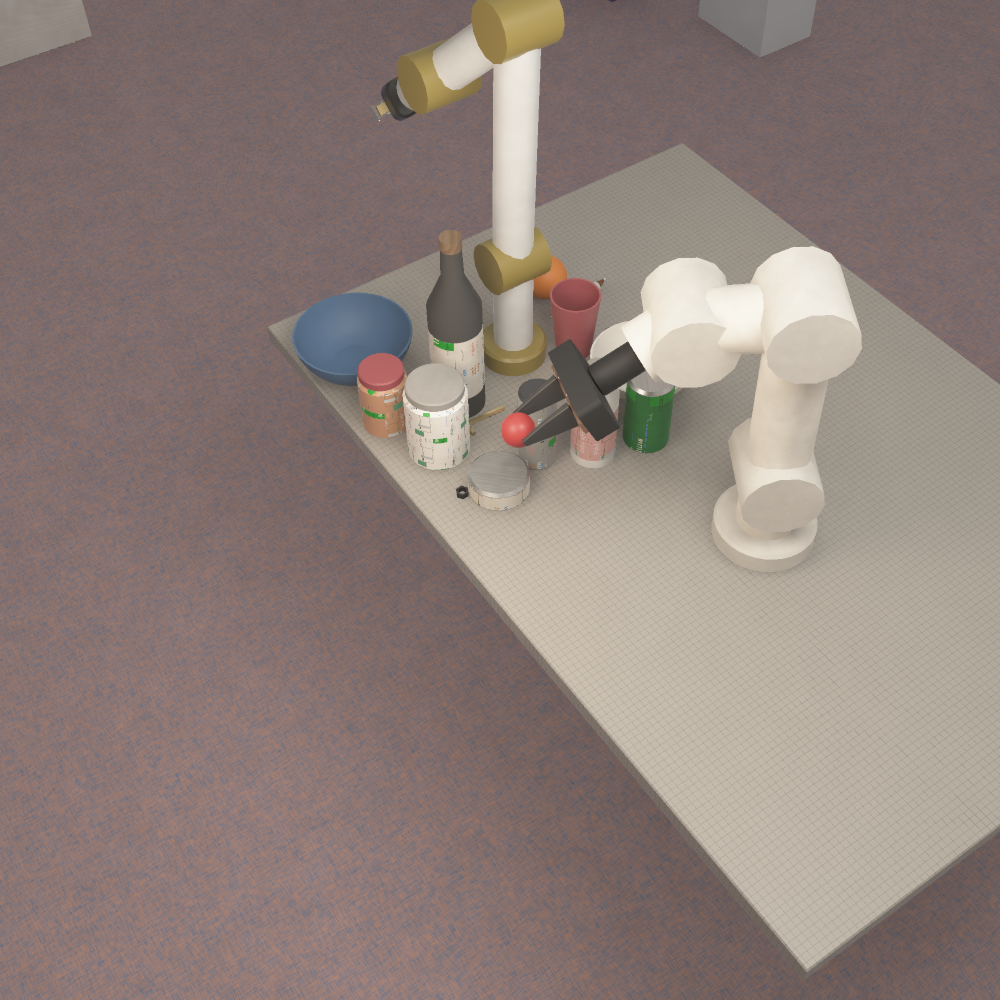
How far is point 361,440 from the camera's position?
1887 millimetres

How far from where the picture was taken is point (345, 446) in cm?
280.1

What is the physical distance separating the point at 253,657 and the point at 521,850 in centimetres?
62.9

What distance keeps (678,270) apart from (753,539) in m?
0.386

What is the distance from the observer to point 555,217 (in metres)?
2.199

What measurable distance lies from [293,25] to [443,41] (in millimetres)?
2403

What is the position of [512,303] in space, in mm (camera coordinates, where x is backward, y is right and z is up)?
(-1874, 18, 279)

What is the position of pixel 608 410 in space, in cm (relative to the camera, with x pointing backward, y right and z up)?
(-153.0, 12.6, 10.4)

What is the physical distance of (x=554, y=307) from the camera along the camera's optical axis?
190.5 centimetres

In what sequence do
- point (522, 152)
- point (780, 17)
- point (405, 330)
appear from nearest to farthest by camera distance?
point (522, 152)
point (405, 330)
point (780, 17)

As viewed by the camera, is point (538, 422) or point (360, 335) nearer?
point (538, 422)

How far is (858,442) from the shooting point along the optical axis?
186.5 cm

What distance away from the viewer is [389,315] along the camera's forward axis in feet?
6.532

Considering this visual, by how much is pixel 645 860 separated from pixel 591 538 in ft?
2.321

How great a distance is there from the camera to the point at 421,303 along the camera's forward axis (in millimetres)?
2067

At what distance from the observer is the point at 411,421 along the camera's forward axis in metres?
1.781

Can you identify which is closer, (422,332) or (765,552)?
(765,552)
